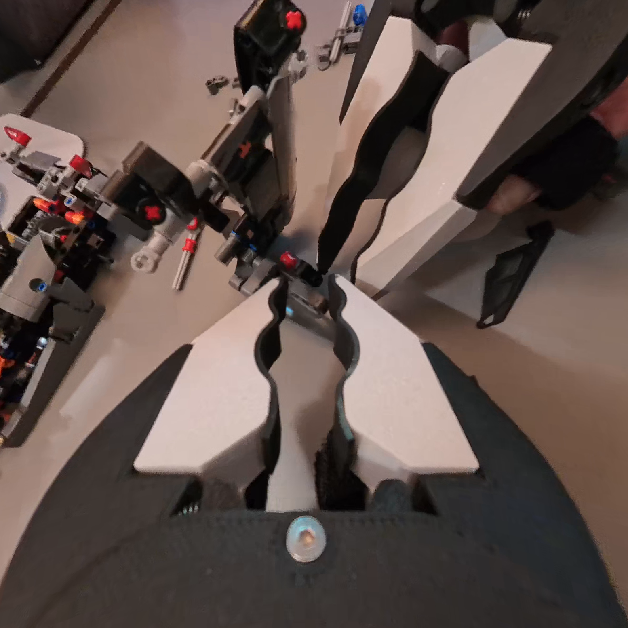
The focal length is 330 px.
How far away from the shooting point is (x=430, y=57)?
0.390ft

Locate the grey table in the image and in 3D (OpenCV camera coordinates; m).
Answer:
[550,428], at (0.097, 0.047, 0.136)

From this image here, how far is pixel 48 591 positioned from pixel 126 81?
388 millimetres

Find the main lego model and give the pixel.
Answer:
(5, 281)

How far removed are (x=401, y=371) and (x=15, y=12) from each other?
51.5 centimetres

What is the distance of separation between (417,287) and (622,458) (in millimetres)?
104

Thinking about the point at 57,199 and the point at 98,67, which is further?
the point at 98,67

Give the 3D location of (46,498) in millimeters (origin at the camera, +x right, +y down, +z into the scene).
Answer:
(-48, 33, 57)

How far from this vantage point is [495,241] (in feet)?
0.544

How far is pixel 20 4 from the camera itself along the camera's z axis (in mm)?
325

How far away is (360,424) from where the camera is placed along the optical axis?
0.071m

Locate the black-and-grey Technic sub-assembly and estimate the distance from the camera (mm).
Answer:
(252, 160), 107 mm

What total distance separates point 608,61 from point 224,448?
11.9 centimetres

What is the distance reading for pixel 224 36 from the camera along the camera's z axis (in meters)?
0.283

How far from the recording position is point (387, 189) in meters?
0.158

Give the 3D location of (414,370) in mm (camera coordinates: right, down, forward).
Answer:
(26, 15, 85)

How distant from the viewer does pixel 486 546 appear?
0.049 meters

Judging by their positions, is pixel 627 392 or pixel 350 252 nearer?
pixel 627 392

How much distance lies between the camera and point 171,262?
0.720 ft

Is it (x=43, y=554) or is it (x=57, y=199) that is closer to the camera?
(x=43, y=554)

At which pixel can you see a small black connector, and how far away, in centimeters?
[309, 271], 16.3 centimeters
